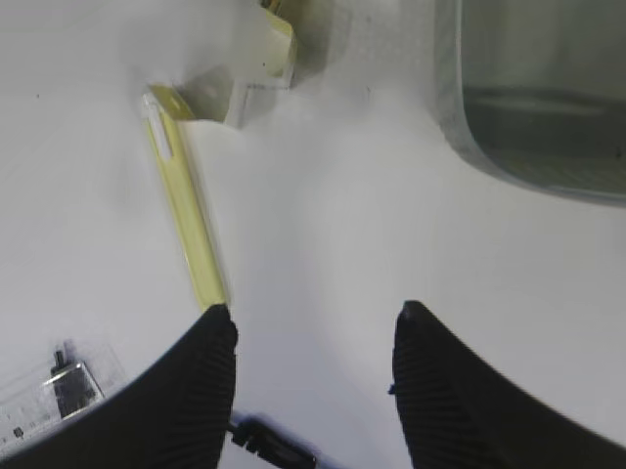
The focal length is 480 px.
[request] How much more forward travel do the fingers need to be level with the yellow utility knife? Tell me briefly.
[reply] Around 0.144 metres to go.
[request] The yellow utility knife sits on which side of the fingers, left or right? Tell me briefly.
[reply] Easy: left.
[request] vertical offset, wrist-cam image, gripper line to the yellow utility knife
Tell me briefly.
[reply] It's 0.023 metres up.
